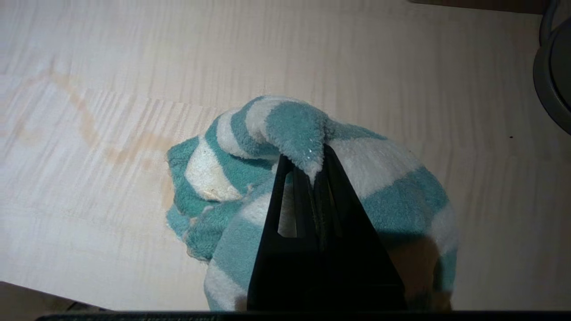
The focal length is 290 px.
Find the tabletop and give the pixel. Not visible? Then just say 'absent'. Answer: (356,58)
